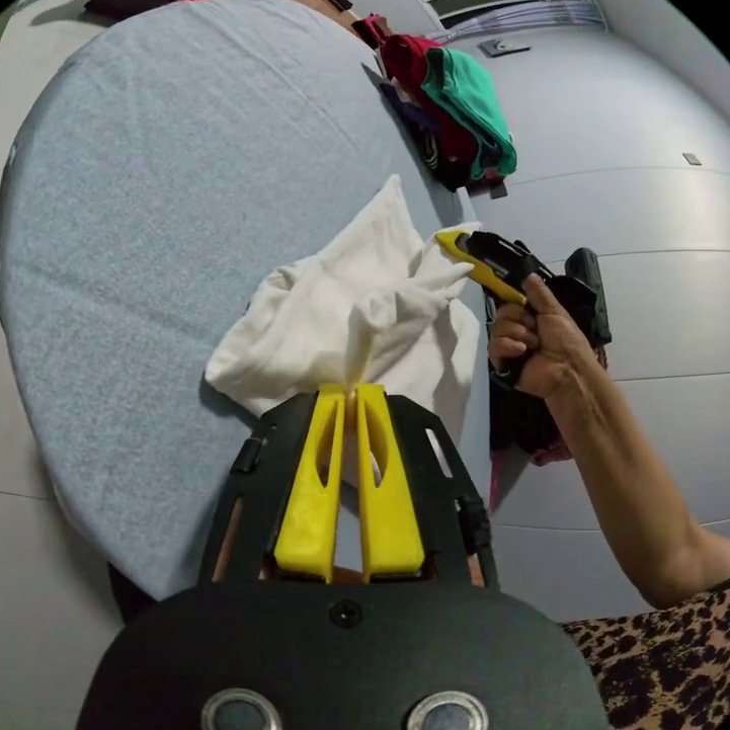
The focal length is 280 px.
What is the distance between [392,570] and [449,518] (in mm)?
21

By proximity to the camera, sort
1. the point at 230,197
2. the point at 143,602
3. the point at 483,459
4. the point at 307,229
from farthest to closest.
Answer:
the point at 483,459, the point at 307,229, the point at 230,197, the point at 143,602

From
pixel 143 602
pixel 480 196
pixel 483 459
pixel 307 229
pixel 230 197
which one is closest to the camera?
pixel 143 602

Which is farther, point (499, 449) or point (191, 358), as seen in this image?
point (499, 449)

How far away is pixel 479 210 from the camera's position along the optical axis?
134.7 centimetres

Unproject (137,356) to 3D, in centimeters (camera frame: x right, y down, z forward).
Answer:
(-9.4, -0.6, 9.6)

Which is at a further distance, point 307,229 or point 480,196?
point 480,196

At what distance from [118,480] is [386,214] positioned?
297mm

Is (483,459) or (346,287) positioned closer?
(346,287)

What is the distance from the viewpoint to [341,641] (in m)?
0.036

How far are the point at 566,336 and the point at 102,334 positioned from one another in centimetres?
30.9

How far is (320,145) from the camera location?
22.2cm

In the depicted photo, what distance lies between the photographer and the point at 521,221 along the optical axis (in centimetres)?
119.1

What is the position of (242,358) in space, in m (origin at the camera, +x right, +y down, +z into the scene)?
(-0.058, -0.004, 0.127)

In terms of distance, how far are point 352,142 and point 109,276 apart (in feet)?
0.987

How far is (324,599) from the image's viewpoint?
44 mm

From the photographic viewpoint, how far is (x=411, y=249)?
31.4 centimetres

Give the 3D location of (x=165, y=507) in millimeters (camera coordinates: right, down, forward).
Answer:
(-86, 60, 94)

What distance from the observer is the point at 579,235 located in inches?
39.57

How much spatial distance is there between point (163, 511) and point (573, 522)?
3.798 feet

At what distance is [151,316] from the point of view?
10.2 cm

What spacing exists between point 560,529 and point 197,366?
1.162m

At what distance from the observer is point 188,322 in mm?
118
